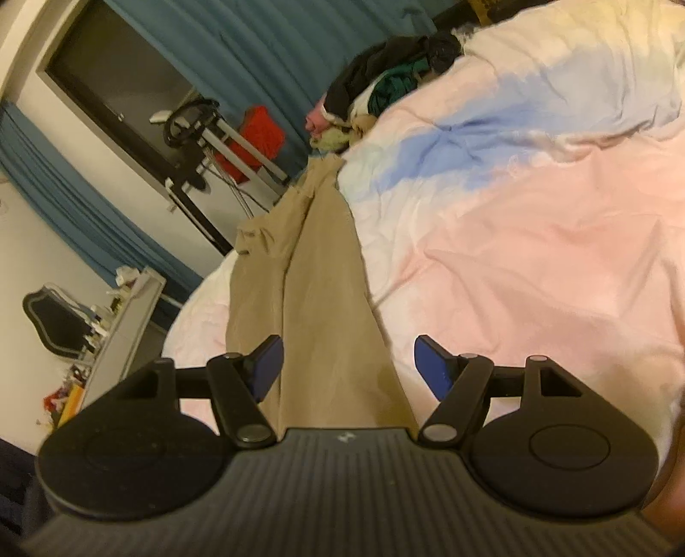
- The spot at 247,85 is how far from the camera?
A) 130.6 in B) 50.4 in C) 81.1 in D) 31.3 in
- B
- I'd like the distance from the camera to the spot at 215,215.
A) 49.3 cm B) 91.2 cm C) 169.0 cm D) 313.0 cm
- C
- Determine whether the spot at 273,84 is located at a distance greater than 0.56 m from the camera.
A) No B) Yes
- B
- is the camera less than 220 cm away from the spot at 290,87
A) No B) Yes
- B
